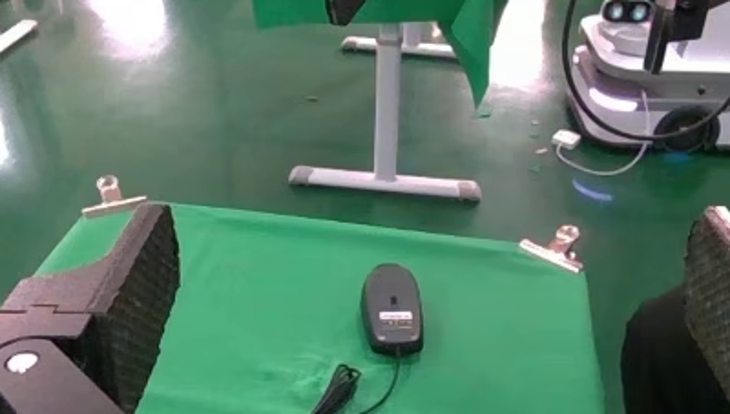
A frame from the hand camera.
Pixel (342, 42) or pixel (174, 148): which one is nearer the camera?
pixel (174, 148)
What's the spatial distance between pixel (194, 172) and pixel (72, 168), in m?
0.36
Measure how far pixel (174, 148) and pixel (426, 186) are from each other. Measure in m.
0.81
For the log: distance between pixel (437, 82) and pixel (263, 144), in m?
0.71
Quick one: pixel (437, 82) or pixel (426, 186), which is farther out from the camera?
pixel (437, 82)
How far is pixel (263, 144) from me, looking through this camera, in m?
2.54
